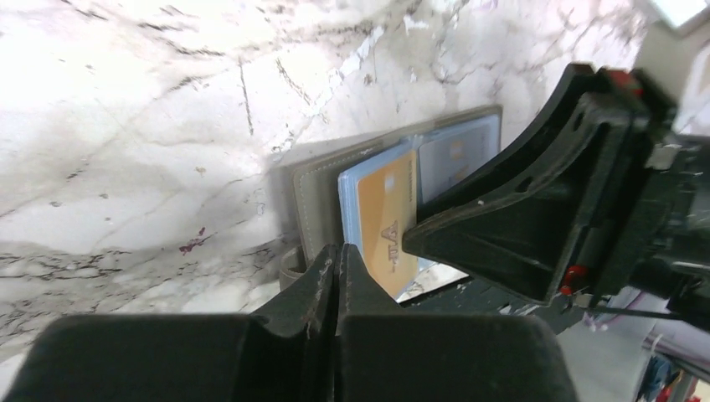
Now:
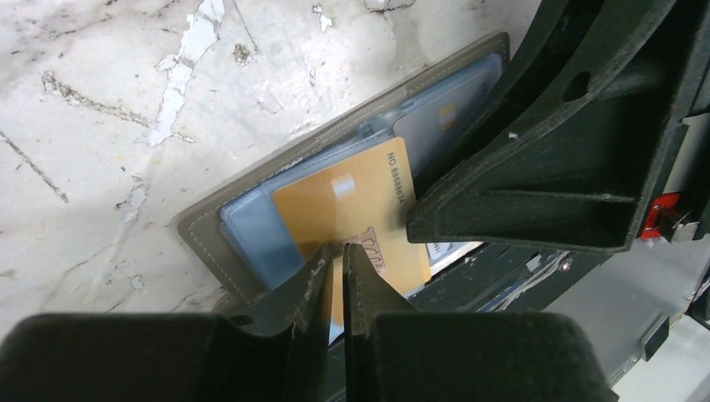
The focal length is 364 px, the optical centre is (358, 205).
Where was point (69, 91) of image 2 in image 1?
[282, 71]
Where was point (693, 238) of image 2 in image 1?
moved
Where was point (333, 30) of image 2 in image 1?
[415, 84]
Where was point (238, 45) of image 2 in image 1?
[367, 74]
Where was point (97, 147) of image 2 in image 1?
[280, 107]
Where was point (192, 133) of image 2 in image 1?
[329, 117]
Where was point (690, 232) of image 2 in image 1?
moved
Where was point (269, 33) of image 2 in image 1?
[385, 73]
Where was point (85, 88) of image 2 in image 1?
[291, 72]
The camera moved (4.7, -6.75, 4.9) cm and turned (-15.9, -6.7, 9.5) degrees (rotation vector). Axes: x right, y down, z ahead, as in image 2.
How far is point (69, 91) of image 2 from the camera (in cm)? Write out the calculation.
Match in image 1: (282, 71)
Lens distortion: small
Without the rotation = (282, 71) rotated by (15.9, 6.7, -9.5) degrees = (285, -41)
Shift in x = 285 − 69 = 216 px
Pixels from centre = 285 − 358 = -73 px
Depth = (focal length × move right − pixels from centre × move ahead) / shift = (364 × 4.7 − (-73) × 4.9) / 216 = (1710.8 − (-357.7)) / 216 = 2068.5 / 216 = 9.6 cm
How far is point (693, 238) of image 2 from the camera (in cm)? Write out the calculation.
Match in image 1: it moved, so can't triangulate
Estimated depth ≈ 12.1 cm
